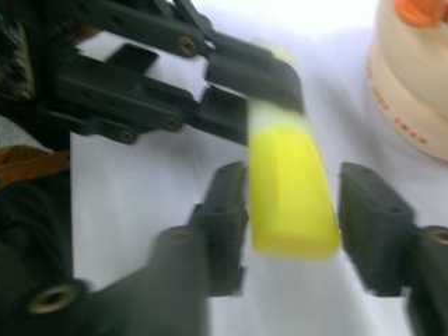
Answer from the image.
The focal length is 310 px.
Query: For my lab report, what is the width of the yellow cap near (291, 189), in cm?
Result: 2 cm
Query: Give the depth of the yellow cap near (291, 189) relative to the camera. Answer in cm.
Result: 8 cm
